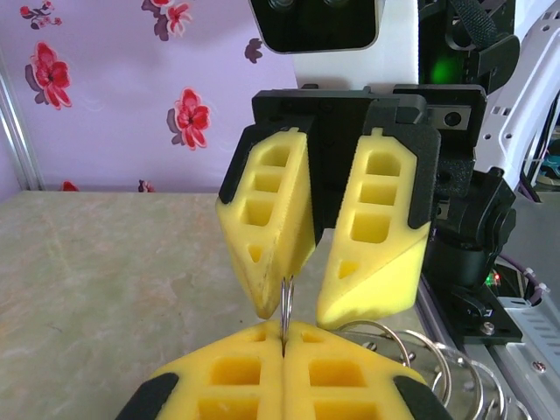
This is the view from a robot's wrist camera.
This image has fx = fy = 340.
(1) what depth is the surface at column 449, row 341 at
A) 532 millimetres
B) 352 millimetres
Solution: B
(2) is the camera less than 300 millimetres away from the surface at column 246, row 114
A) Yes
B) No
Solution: B
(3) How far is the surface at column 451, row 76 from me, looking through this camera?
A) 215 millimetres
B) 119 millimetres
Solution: A
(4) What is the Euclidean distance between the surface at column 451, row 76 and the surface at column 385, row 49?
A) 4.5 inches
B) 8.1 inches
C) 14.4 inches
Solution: A
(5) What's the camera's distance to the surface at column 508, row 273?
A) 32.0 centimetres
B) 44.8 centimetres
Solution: B
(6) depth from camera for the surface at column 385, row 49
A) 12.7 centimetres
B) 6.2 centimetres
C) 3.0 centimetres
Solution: A
